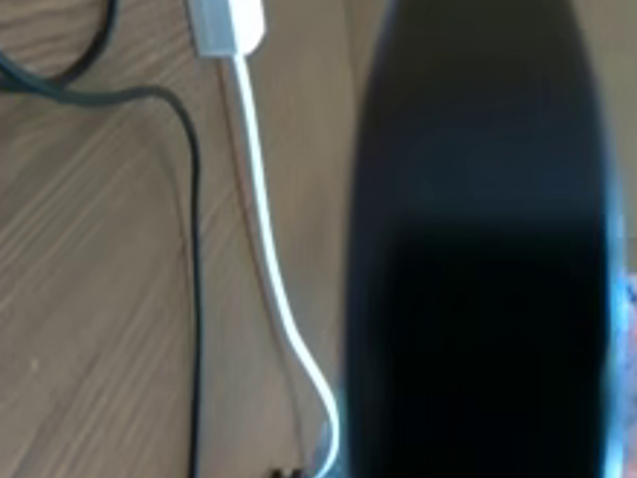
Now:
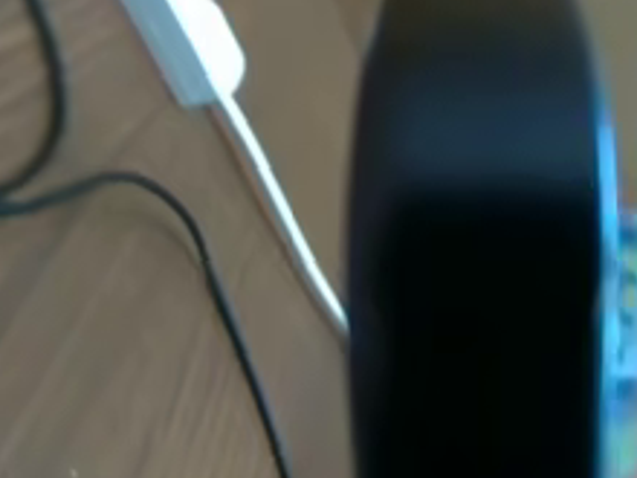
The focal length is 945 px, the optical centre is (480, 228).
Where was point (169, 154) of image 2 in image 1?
[179, 95]
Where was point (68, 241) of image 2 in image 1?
[82, 148]
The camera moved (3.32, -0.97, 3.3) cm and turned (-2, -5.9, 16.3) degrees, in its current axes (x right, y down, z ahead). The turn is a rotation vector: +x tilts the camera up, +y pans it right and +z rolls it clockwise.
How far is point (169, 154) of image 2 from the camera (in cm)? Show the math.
Match in image 1: (179, 95)
Lens distortion: small
Corrected for the turn = (179, 95) rotated by (2, 5.9, -16.3) degrees = (252, 140)
Parallax in x = 252 − 169 = 83 px
Pixels from centre = 252 − 480 = -228 px
Depth = (focal length × move right − pixels from centre × move ahead) / parallax = (945 × 3.32 − (-228) × 3.3) / 83 = (3137.4 − (-752.4)) / 83 = 3889.8 / 83 = 46.9 cm
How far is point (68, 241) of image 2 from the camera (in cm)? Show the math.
Match in image 1: (82, 148)
Lens distortion: small
Corrected for the turn = (82, 148) rotated by (2, 5.9, -16.3) degrees = (180, 216)
Parallax in x = 180 − 68 = 112 px
Pixels from centre = 180 − 480 = -300 px
Depth = (focal length × move right − pixels from centre × move ahead) / parallax = (945 × 3.32 − (-300) × 3.3) / 112 = (3137.4 − (-990)) / 112 = 4127.4 / 112 = 36.9 cm
